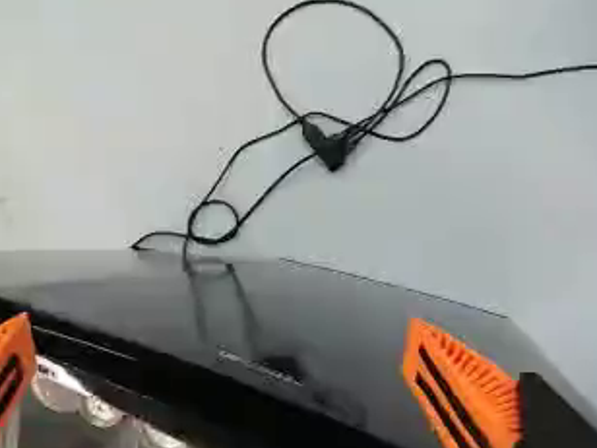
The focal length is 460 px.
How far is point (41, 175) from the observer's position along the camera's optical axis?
1304mm

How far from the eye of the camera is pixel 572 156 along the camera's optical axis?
95.5 centimetres

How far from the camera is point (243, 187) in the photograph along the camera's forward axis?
1126 mm

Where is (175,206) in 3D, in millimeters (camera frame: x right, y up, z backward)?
(-322, 46, -1174)

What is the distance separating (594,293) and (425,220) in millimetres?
313

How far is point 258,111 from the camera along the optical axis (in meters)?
1.122

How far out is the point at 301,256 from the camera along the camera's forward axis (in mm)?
1080

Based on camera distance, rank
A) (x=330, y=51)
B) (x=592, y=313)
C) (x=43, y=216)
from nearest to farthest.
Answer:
(x=592, y=313)
(x=330, y=51)
(x=43, y=216)

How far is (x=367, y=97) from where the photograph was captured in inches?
41.58

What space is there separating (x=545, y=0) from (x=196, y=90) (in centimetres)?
75.9

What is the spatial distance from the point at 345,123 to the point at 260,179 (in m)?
0.232

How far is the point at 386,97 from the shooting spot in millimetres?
1045

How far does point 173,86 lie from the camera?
1188 mm

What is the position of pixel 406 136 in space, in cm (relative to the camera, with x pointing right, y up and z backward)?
(22.0, 18.4, -103.2)

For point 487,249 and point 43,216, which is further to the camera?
point 43,216

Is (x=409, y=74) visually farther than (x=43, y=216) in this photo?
No

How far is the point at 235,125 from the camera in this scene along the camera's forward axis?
44.79 inches

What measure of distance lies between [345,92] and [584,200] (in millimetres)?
501

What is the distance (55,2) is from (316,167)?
976 mm

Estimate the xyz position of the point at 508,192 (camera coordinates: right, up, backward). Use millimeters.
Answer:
(400, 60, -980)

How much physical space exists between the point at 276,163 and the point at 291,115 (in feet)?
0.386

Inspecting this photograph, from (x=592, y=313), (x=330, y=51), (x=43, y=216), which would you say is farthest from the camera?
(x=43, y=216)
